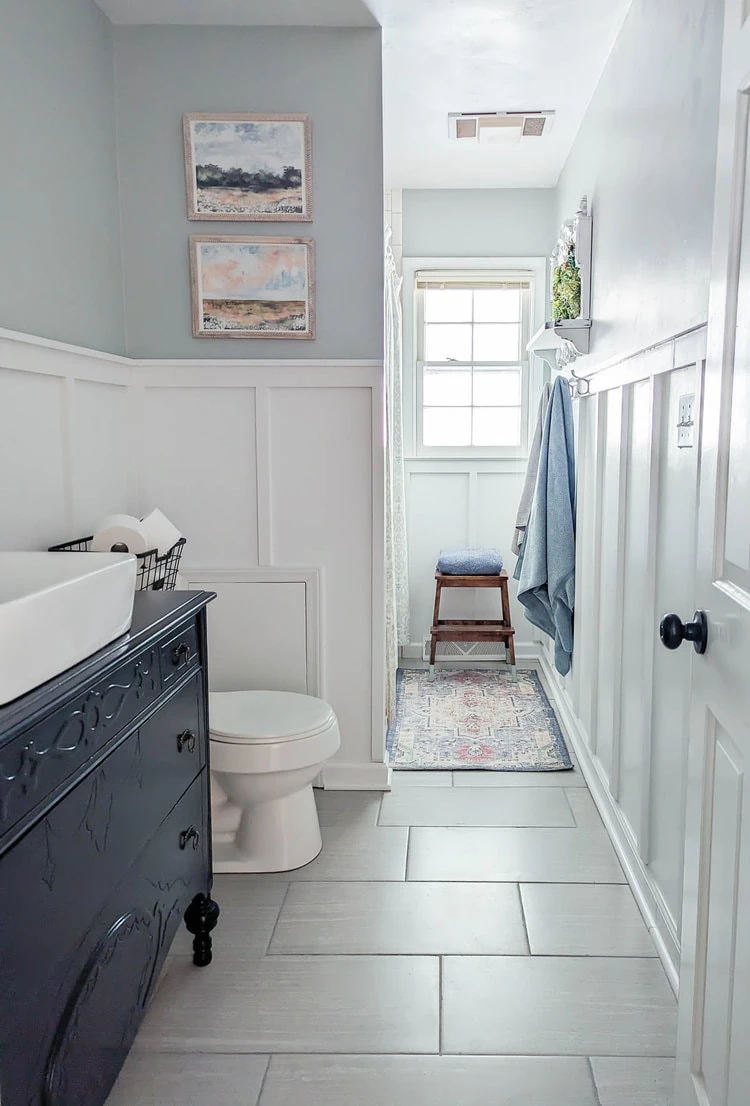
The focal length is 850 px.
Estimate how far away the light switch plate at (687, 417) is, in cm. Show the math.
Endpoints: (687, 394), (684, 448)
Real span ≈ 11.8 cm
Span in the image = √((687 - 684)² + (448 - 394)²) = 54 px
Distance from the camera = focal length × real span / span in the image = 850 × 11.8 / 54 = 185.7 cm
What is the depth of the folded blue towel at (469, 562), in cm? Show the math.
Endpoints: (436, 563), (503, 562)
Real span ≈ 34.2 cm
Span in the image = √((503 - 436)² + (563 - 562)²) = 67 px
Distance from the camera = focal length × real span / span in the image = 850 × 34.2 / 67 = 433.9 cm
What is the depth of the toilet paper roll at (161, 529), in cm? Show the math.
Endpoints: (142, 518), (171, 548)
Real span ≈ 12.3 cm
Span in the image = √((171 - 142)² + (548 - 518)²) = 42 px
Distance from the camera = focal length × real span / span in the image = 850 × 12.3 / 42 = 248.9 cm
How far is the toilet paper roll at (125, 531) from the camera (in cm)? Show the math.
Endpoints: (91, 542), (153, 546)
Real span ≈ 16.4 cm
Span in the image = √((153 - 91)² + (546 - 542)²) = 62 px
Distance from the camera = focal length × real span / span in the image = 850 × 16.4 / 62 = 224.8 cm
